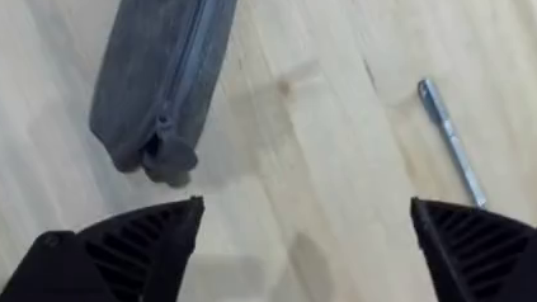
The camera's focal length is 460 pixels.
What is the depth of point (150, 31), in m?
0.29
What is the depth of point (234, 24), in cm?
38.9
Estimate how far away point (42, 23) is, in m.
0.34
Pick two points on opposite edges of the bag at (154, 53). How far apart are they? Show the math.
Actual span ≈ 8.1 cm
Edges: (108, 41), (220, 70)
Span in the image = √((220 - 108)² + (70 - 41)²) = 116 px
